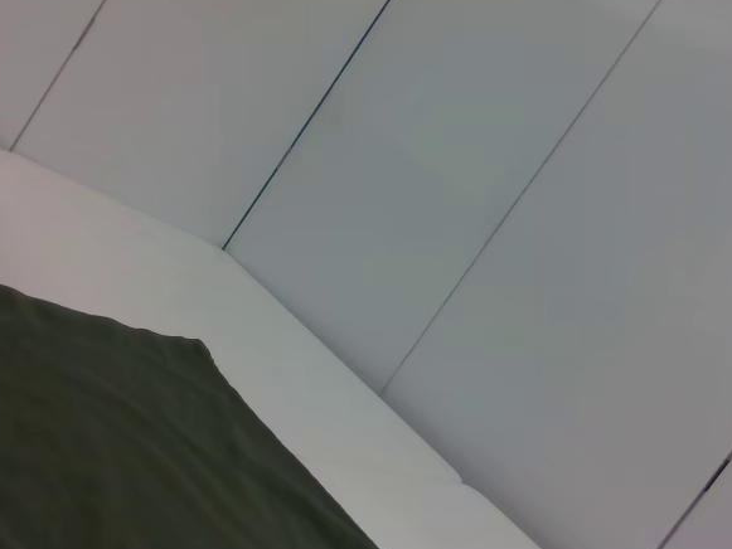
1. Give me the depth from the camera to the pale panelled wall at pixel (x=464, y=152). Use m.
1.111 meters
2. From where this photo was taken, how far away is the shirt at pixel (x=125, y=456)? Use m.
0.469 meters
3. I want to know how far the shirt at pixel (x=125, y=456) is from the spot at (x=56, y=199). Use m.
0.532 meters
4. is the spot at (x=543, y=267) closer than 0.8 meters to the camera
No
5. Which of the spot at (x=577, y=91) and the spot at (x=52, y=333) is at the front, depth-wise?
The spot at (x=52, y=333)
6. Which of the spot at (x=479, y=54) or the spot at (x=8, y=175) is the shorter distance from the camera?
The spot at (x=8, y=175)
